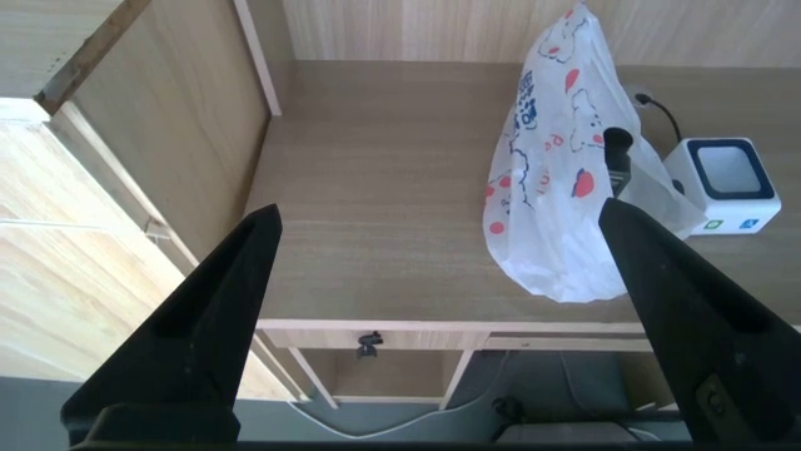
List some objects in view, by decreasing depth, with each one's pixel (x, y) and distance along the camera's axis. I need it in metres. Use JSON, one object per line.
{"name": "white electronic device", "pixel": [726, 178], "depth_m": 0.502}
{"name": "wooden cabinet", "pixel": [384, 285], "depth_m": 0.479}
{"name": "white plastic bag", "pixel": [548, 186], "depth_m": 0.441}

